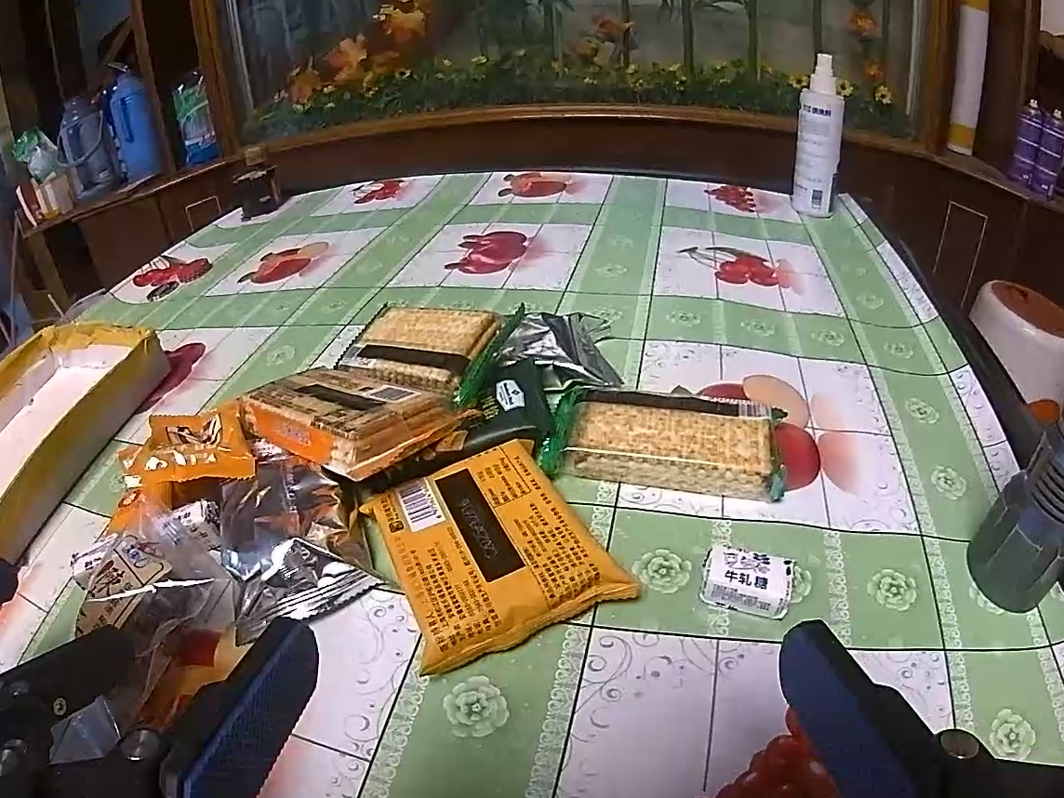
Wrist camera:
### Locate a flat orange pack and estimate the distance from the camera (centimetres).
(494,545), 20.5cm

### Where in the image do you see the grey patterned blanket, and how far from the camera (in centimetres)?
I can't spot any grey patterned blanket.

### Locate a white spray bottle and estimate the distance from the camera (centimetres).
(817,136), 44.7cm

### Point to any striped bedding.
I'd need a view that shows the striped bedding, and this one doesn't.

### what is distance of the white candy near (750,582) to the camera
It's about 19.1cm away.

